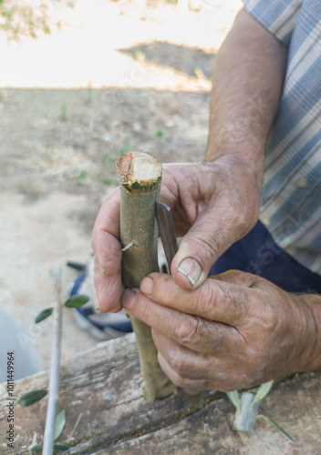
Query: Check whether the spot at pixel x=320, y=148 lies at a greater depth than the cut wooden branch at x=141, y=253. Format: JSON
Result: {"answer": true}
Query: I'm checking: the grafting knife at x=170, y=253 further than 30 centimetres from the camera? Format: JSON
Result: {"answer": true}
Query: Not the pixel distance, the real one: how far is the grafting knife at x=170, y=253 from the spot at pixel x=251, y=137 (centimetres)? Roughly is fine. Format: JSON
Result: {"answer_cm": 21}
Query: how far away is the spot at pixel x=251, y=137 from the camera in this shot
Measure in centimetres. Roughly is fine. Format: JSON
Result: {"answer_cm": 65}
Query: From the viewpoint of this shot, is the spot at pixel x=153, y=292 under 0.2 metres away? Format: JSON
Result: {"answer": false}
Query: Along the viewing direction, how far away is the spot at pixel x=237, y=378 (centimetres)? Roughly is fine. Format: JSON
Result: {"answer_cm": 53}
